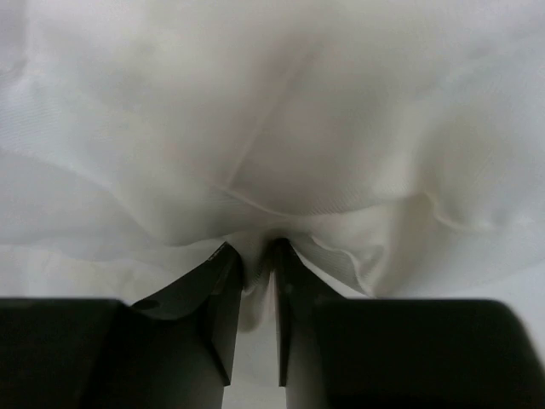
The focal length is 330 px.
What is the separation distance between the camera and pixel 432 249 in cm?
13.6

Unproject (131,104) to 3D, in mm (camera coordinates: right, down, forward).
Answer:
(-50, -37, 118)

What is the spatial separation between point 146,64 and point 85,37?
0.020 meters

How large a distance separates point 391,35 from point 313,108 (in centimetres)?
3.2

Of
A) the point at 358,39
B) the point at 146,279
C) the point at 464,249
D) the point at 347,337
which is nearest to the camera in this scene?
the point at 347,337

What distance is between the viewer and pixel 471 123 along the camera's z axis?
114 mm

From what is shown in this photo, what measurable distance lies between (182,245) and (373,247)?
8.3cm

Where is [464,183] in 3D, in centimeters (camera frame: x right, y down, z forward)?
(7.0, -0.9, 12.1)

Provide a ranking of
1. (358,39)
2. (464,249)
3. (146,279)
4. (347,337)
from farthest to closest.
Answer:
(146,279)
(464,249)
(358,39)
(347,337)

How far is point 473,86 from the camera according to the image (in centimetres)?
10.9

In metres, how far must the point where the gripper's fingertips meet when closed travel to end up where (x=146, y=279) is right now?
0.060

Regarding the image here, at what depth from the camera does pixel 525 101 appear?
0.108 m

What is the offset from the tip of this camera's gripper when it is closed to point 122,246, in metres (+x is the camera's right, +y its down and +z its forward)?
(-0.063, 0.001, 0.004)

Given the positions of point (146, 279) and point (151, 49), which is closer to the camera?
point (151, 49)

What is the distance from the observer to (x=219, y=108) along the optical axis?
116 mm

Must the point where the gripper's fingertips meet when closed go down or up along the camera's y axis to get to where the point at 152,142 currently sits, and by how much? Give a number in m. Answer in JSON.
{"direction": "up", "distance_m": 0.042}

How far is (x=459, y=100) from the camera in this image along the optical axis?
11.2 centimetres

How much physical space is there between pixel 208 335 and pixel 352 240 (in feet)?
0.246

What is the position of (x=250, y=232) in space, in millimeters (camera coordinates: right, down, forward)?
(-9, 10, 142)

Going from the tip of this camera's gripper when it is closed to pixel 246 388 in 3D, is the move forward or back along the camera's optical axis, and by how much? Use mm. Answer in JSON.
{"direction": "forward", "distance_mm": 52}

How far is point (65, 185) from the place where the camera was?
0.135 metres

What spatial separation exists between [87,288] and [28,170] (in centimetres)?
6.6

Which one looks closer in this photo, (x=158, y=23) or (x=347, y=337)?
(x=347, y=337)

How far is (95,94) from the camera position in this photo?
116mm

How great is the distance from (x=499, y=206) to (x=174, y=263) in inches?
5.41

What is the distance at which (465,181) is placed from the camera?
0.120 metres
